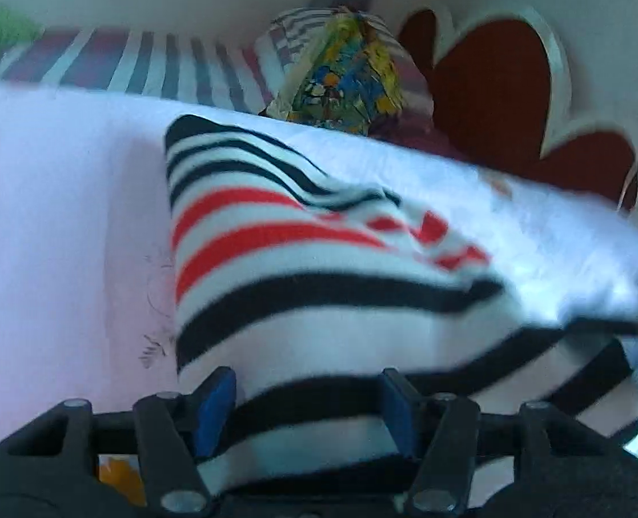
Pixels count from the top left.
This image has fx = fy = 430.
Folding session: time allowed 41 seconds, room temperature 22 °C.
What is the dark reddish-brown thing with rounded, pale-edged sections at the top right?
A bed's headboard
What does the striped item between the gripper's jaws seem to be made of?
Soft fabric
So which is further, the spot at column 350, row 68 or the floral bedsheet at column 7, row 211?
It would be the spot at column 350, row 68.
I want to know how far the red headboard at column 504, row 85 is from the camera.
Its depth is about 1225 millimeters.
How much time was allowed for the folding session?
The folding session was allowed 41 seconds.
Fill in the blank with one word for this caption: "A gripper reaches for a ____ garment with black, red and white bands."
Striped
